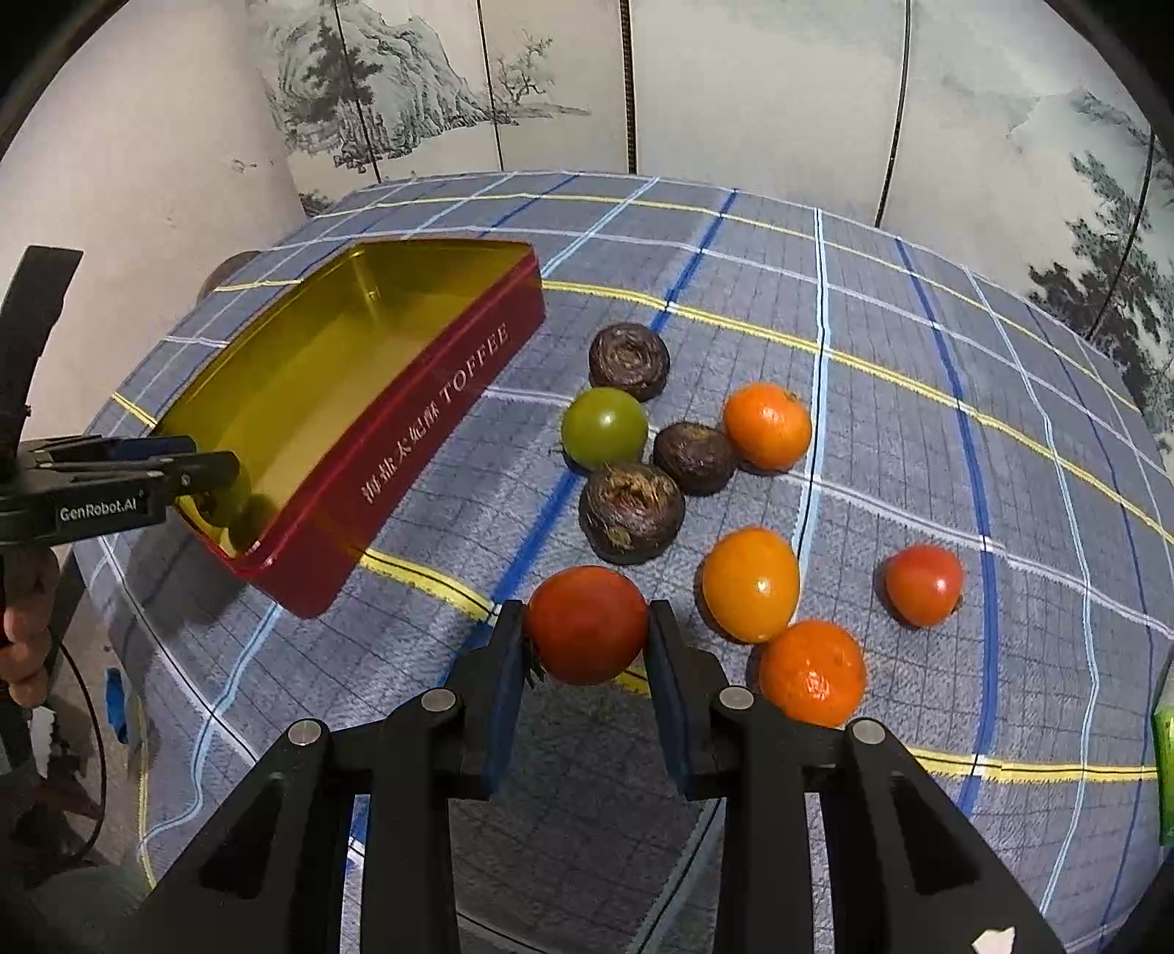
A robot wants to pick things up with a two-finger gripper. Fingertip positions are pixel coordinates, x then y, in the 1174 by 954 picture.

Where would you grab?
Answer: [[663, 410], [762, 506]]

